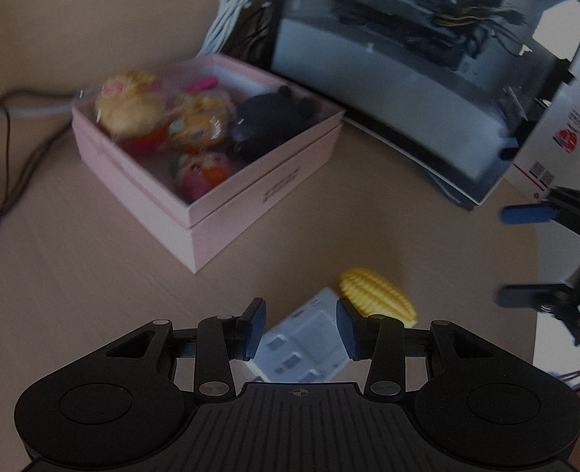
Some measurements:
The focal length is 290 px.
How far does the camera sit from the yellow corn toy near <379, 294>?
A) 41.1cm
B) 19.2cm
B)
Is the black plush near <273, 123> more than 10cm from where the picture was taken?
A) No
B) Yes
B)
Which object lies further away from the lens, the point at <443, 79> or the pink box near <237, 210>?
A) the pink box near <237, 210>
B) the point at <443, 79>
B)
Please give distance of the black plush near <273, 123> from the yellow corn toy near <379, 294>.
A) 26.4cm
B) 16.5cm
B)
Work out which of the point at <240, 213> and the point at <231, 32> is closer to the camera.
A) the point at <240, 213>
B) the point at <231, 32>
A)
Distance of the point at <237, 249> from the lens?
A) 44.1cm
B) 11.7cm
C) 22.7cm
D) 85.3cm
C)
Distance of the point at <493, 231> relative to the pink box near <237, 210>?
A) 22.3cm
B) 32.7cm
B)
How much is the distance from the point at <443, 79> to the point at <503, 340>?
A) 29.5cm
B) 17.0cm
A)
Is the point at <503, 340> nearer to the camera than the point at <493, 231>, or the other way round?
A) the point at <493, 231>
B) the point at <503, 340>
B)
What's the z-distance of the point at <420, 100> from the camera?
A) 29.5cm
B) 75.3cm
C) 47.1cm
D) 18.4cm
A)
